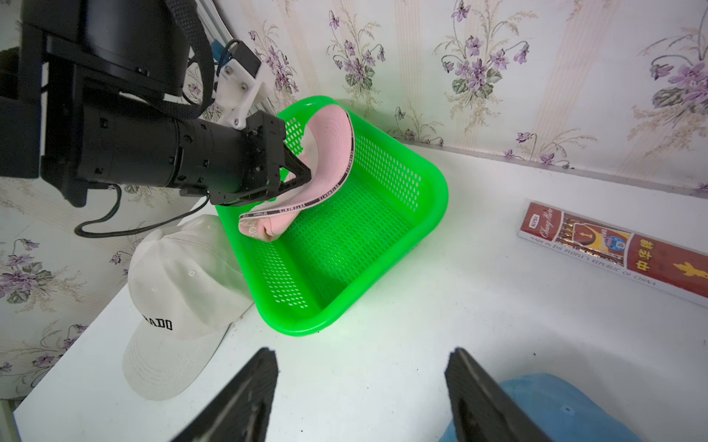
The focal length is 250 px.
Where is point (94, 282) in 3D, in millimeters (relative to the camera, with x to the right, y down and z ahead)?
(-533, 119, 503)

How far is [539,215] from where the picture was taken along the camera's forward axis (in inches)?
13.13

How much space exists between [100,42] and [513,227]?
0.430 metres

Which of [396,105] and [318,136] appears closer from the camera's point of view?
[318,136]

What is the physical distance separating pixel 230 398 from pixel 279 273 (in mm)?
304

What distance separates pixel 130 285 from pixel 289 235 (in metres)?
0.222

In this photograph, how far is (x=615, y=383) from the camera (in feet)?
0.802

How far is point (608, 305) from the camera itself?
10.90 inches

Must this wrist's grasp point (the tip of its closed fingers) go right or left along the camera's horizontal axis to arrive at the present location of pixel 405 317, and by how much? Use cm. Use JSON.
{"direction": "right", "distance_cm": 6.4}

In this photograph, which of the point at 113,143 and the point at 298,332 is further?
the point at 298,332

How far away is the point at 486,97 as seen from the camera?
38.7 cm

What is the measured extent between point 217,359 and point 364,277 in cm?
27.3

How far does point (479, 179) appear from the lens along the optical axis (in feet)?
1.327

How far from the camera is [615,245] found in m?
0.293

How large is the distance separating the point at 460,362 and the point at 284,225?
301 millimetres

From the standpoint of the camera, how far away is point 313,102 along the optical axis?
1.574 feet

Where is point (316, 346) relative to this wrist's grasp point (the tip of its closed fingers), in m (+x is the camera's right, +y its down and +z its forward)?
(-0.055, 0.111, 0.243)

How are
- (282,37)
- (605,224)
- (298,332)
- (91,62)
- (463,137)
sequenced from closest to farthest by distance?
(91,62), (298,332), (605,224), (463,137), (282,37)

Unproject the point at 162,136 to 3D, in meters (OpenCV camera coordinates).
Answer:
(-0.132, -0.053, 0.168)

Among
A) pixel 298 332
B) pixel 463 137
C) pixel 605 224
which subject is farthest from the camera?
pixel 463 137

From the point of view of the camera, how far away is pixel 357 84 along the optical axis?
0.494 m

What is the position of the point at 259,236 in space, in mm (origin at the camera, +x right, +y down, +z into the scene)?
(-137, 23, 353)

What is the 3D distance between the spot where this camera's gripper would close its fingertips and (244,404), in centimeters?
4.1

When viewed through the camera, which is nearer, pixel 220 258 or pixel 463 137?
pixel 220 258

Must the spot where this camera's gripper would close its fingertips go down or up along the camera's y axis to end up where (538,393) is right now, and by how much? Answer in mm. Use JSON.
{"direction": "down", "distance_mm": 79}

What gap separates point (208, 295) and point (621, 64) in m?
0.583

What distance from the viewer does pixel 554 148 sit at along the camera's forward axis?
1.275ft
